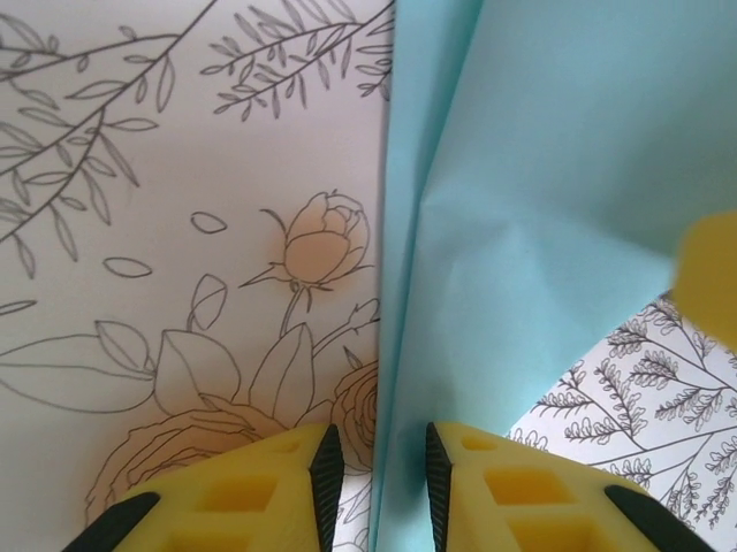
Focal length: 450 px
<question>Move the end effector until it points at the large orange rose @ (354, 408) — how far in each direction, sideways and vertical?</question>
<answer>0.6 centimeters left / 0.5 centimeters up</answer>
<question>Estimate the left/right move needed to align the gripper with the turquoise paper @ (590, 138).
(a) 4.1 centimeters right
(b) 4.1 centimeters left</question>
<answer>(a)</answer>
<question>vertical distance from gripper axis to the turquoise paper @ (590, 138) (end-effector frame)?
(a) 5.8 centimeters up
(b) 5.8 centimeters down</question>
<answer>(a)</answer>
